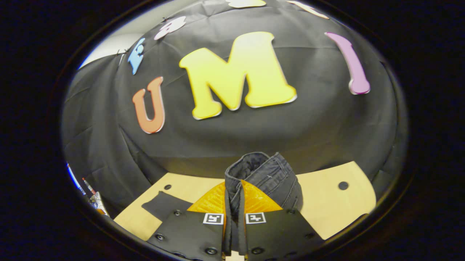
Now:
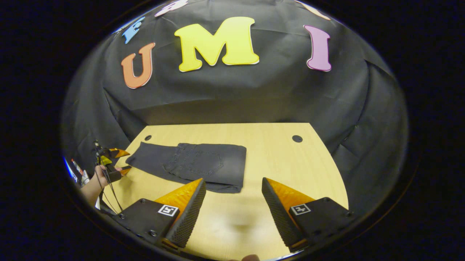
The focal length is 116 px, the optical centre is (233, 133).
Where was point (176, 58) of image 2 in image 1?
[188, 99]
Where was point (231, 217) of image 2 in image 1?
out of view
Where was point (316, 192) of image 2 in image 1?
out of view
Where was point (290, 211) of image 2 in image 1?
on the gripper
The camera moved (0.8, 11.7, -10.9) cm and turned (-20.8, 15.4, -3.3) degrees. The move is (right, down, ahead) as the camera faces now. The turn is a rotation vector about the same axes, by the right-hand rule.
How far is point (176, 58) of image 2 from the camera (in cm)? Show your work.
In image 1: (188, 99)
Lens distortion: too large to triangulate
Depth ≈ 41.2 cm
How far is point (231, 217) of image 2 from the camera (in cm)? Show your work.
In image 1: out of view, so can't triangulate
Depth ≈ 27.1 cm
